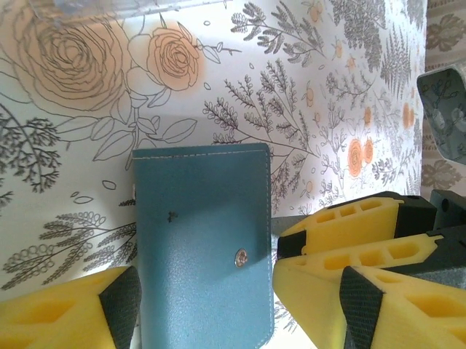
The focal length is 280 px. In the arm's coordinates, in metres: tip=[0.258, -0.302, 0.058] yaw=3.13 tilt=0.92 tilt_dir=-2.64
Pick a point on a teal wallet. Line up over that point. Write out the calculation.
Teal wallet: pixel (202, 196)
Spot straight below the gripper: (192, 261)
Gap right in the image ≈ 0.005 m
Gap up in the image ≈ 0.025 m
Image right, in the arm's axes = (cos(yaw), sin(yaw)) = (cos(3.13), sin(3.13)) = (-1.000, 0.012)
Image up, in the arm's axes = (-sin(yaw), cos(yaw)) = (-0.012, -1.000)
Move = gap right * image right + gap up * image up = 0.005 * (-1.000, 0.012) + 0.025 * (-0.012, -1.000) = (-0.005, -0.025) m
New position = tip + move = (0.258, -0.302) + (-0.005, -0.025) = (0.253, -0.327) m
Length of the move = sqrt((-0.005)^2 + (-0.025)^2) = 0.025 m
Lined up before moving (within 0.02 m)? 0.025 >= 0.02, so no
